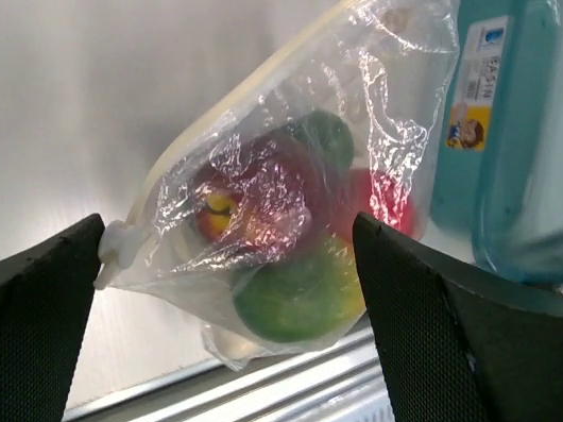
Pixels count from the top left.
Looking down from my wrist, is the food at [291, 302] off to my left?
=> no
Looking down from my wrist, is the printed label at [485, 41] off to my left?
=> no
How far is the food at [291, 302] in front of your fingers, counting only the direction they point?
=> Approximately 0.6 inches.
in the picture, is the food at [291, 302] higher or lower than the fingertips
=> Lower.
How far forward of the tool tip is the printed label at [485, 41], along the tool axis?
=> About 10.1 inches.
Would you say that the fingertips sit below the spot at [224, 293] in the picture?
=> No.
